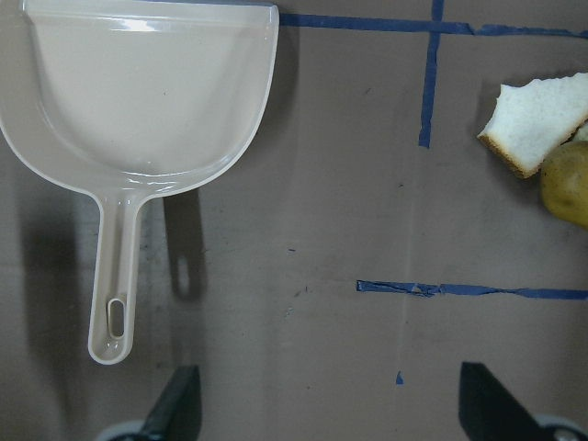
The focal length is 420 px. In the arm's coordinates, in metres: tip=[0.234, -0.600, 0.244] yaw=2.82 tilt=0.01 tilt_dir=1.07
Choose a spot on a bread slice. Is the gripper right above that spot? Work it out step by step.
Bread slice: at (537, 115)
Going straight down, the gripper lands at: (309, 254)
Offset right in the image ≈ 0.201 m
Offset up in the image ≈ 0.126 m
Image right, in the arm's axes = (cos(yaw), sin(yaw)) = (cos(2.82), sin(2.82)) = (-0.949, 0.316)
Image up, in the arm's axes = (-sin(yaw), cos(yaw)) = (-0.316, -0.949)
Move = offset right × image right + offset up × image up = 0.201 × (-0.949, 0.316) + 0.126 × (-0.316, -0.949) = (-0.231, -0.056) m
Goal = tip + move = (0.234, -0.600) + (-0.231, -0.056) = (0.003, -0.656) m
Length of the move = √((-0.231)² + (-0.056)²) = 0.238 m
Lined up (within 0.02 m)? 0.238 ≥ 0.02, so no
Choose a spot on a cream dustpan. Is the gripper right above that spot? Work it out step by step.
Cream dustpan: at (133, 100)
Going straight down, the gripper lands at: (309, 254)
Offset right in the image ≈ -0.158 m
Offset up in the image ≈ 0.145 m
Image right, in the arm's axes = (cos(yaw), sin(yaw)) = (cos(2.82), sin(2.82)) = (-0.949, 0.316)
Image up, in the arm's axes = (-sin(yaw), cos(yaw)) = (-0.316, -0.949)
Move = offset right × image right + offset up × image up = -0.158 × (-0.949, 0.316) + 0.145 × (-0.316, -0.949) = (0.104, -0.188) m
Goal = tip + move = (0.234, -0.600) + (0.104, -0.188) = (0.338, -0.788) m
Length of the move = √(0.104² + (-0.188)²) = 0.215 m
Lined up (within 0.02 m)? 0.215 ≥ 0.02, so no
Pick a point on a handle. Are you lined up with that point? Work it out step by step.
Handle: at (115, 277)
Going straight down, the gripper lands at: (309, 254)
Offset right in the image ≈ -0.153 m
Offset up in the image ≈ -0.002 m
Image right, in the arm's axes = (cos(yaw), sin(yaw)) = (cos(2.82), sin(2.82)) = (-0.949, 0.316)
Image up, in the arm's axes = (-sin(yaw), cos(yaw)) = (-0.316, -0.949)
Move = offset right × image right + offset up × image up = -0.153 × (-0.949, 0.316) + (-0.002) × (-0.316, -0.949) = (0.146, -0.046) m
Goal = tip + move = (0.234, -0.600) + (0.146, -0.046) = (0.380, -0.646) m
Length of the move = √(0.146² + (-0.046)²) = 0.153 m
Lined up (within 0.02 m)? 0.153 ≥ 0.02, so no
